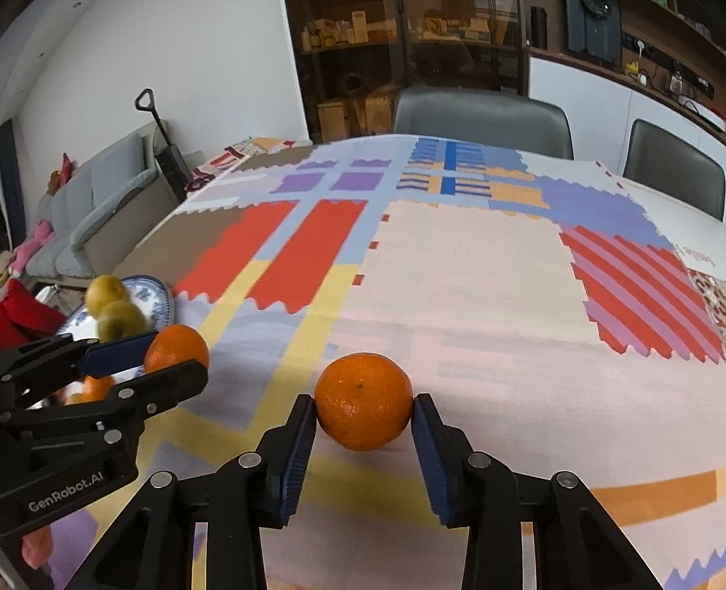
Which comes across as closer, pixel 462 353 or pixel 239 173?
pixel 462 353

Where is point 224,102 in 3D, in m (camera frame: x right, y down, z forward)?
(-0.773, -1.103, 1.363)

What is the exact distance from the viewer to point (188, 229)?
1.202 feet

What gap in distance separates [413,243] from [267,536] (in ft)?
0.816

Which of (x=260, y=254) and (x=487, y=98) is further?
(x=487, y=98)

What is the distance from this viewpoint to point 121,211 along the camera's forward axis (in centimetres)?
135.5

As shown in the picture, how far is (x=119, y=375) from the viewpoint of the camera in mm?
185

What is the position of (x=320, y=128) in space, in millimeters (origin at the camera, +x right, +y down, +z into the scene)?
(-180, -719, 1176)

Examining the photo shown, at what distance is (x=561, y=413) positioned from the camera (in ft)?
0.467

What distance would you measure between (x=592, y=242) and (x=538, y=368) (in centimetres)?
19.1

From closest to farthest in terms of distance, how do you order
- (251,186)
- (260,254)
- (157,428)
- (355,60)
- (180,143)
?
(157,428) < (260,254) < (251,186) < (355,60) < (180,143)

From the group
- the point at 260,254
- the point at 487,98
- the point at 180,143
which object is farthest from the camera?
the point at 180,143

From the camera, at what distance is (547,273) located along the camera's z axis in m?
0.229

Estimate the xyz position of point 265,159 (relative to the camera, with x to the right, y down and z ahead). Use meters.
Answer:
(-0.195, -0.276, 0.556)

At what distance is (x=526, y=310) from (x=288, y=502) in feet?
0.659

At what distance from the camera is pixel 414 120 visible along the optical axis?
0.536 m

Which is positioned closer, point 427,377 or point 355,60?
point 427,377

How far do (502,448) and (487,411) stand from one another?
0.023 m

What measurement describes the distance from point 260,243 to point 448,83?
110.9 centimetres

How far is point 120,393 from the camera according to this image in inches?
3.50

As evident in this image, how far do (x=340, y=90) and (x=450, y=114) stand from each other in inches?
31.63

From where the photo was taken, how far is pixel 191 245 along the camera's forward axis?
0.331 m

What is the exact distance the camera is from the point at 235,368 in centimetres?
19.2
